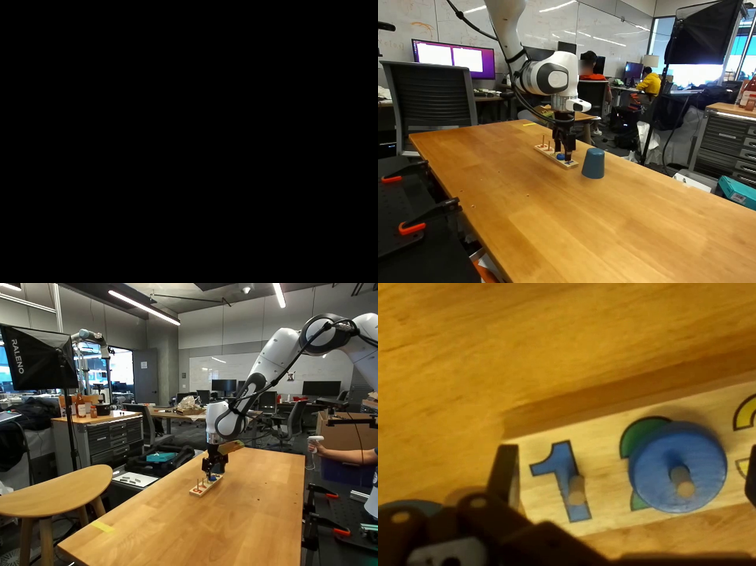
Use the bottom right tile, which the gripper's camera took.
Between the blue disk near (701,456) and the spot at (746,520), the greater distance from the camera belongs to the spot at (746,520).
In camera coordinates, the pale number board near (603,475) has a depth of 181 mm.
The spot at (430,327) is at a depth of 167 mm.
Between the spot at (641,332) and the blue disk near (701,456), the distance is 53 mm.
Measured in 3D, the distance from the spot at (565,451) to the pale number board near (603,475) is 20 mm.
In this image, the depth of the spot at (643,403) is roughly 169 mm.
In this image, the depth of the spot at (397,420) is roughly 183 mm.
